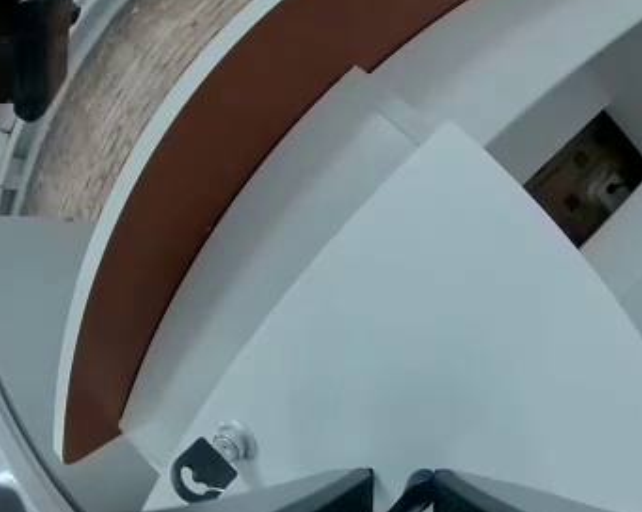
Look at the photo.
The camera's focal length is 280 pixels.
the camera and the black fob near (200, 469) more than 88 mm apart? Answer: Yes
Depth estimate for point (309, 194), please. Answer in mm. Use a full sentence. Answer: From the viewpoint of this photo, point (309, 194) is 149 mm away.
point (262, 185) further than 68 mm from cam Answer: Yes
